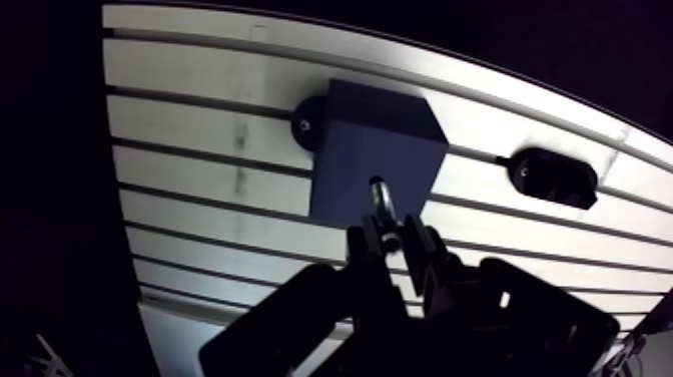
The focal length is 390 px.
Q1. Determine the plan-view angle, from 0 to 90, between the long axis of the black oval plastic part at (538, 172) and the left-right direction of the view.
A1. approx. 3°

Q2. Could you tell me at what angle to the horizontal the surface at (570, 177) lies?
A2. approx. 74°

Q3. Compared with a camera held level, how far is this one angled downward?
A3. approx. 54°

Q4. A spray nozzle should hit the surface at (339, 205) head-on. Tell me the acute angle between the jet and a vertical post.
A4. approx. 1°

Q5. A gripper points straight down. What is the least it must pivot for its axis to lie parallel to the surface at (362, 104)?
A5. approx. 1°

